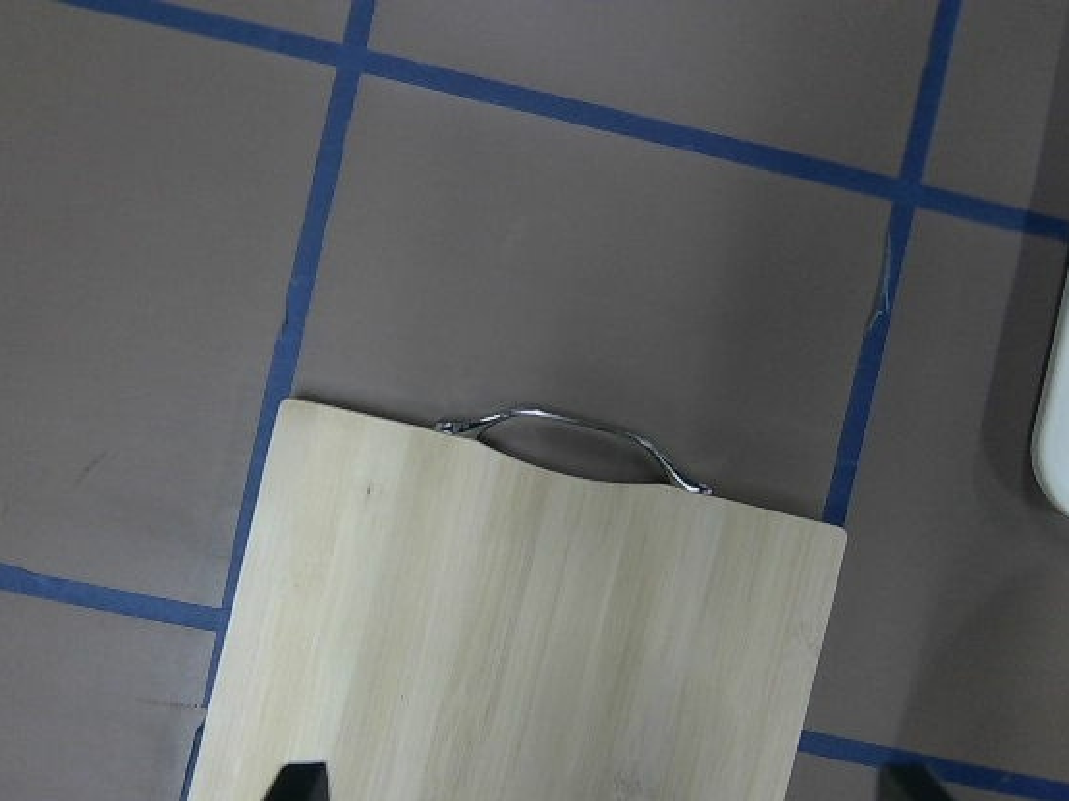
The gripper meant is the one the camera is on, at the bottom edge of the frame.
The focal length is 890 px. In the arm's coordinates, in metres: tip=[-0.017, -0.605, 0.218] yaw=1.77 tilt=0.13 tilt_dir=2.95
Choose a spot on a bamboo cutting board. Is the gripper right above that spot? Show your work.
Bamboo cutting board: pixel (545, 674)
Going straight down, the gripper lands at: (536, 611)
Offset right in the image: about 0.003 m
Offset up in the image: about -0.026 m
Image right, in the arm's axes = (cos(yaw), sin(yaw)) = (cos(1.77), sin(1.77)) = (-0.198, 0.980)
Image up, in the arm's axes = (-sin(yaw), cos(yaw)) = (-0.980, -0.198)
Move = offset right * image right + offset up * image up = 0.003 * (-0.198, 0.980) + (-0.026) * (-0.980, -0.198) = (0.025, 0.008) m
Goal = tip + move = (-0.017, -0.605) + (0.025, 0.008) = (0.008, -0.597) m
Length of the move = sqrt(0.025^2 + 0.008^2) = 0.026 m
Lined up (within 0.02 m)? 0.026 >= 0.02, so no
